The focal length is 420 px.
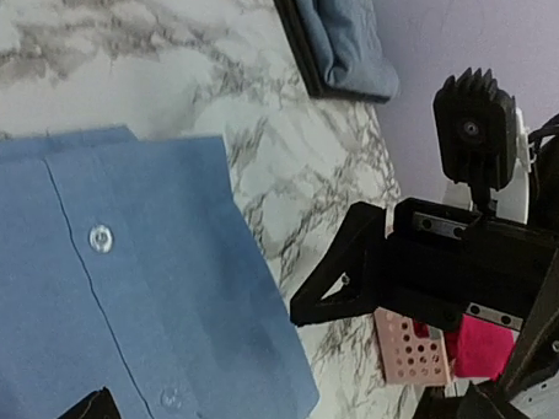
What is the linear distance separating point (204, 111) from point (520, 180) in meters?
0.232

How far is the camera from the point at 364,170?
0.577 m

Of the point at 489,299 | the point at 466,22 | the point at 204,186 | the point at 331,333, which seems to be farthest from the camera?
the point at 466,22

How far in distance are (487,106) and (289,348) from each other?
0.716ft

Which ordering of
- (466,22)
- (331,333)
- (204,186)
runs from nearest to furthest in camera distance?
(204,186) → (331,333) → (466,22)

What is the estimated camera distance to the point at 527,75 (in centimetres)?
60.5

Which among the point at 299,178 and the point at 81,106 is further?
the point at 299,178

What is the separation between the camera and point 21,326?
5.74 inches

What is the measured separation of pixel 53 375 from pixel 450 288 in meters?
0.207

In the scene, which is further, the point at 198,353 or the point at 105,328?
the point at 198,353

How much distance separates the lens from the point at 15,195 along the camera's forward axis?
0.514ft

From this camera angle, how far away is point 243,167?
0.343 metres

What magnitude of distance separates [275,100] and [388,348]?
0.312 m

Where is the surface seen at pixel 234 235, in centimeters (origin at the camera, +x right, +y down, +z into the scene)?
(-3.0, 1.7, 27.1)

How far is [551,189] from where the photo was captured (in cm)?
22.9

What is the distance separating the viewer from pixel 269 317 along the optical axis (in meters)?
0.285

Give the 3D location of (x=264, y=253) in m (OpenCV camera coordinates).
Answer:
(-0.012, 0.036, 0.338)

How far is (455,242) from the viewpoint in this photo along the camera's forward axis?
21.6 cm

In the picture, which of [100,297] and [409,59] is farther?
[409,59]

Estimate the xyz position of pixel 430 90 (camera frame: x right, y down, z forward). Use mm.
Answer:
(275, -216, 699)

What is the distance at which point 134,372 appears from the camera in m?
0.182

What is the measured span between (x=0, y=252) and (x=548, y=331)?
0.228m

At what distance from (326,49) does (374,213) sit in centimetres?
32.4
